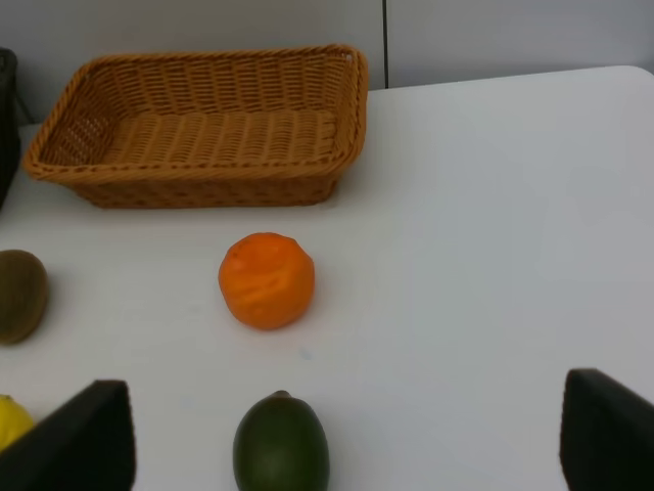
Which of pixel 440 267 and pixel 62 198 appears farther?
pixel 62 198

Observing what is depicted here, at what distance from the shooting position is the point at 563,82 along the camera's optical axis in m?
0.65

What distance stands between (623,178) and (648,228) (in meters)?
0.06

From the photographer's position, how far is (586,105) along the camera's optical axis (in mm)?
617

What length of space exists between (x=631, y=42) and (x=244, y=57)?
0.41m

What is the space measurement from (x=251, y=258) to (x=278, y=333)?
0.210 ft

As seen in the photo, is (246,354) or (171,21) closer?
(246,354)

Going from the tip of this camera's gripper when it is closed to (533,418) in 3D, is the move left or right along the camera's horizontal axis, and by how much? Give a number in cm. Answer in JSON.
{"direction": "right", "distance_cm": 12.9}

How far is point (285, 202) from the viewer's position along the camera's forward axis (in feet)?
1.80

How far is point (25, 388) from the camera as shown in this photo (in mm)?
450

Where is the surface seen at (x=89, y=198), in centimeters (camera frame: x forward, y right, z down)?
(55.7, -21.2, -4.6)

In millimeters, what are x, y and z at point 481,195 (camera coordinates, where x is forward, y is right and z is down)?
(543, 138, -47)

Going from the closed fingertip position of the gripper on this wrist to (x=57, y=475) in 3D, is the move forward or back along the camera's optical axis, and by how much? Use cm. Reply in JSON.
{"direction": "back", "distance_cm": 2.9}

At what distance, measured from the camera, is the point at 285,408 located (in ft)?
1.19

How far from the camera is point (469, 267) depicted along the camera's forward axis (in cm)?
48.8

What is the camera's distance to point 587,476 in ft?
0.36

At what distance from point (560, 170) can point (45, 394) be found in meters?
0.46

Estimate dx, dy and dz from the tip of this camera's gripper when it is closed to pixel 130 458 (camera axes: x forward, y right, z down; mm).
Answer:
(-1, -42, 9)

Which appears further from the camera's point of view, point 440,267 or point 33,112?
point 33,112

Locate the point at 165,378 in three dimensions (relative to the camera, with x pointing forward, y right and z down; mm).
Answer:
(444, -115, 93)

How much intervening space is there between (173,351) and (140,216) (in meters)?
0.16

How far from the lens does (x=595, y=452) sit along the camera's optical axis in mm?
106

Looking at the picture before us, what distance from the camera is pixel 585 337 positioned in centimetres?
43.5

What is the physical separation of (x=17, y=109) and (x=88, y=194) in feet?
0.85

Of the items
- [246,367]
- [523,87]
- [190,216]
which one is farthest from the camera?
[523,87]

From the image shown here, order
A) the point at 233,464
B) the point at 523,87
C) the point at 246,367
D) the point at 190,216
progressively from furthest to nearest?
1. the point at 523,87
2. the point at 190,216
3. the point at 246,367
4. the point at 233,464

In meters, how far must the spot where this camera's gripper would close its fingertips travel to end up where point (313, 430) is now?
0.25
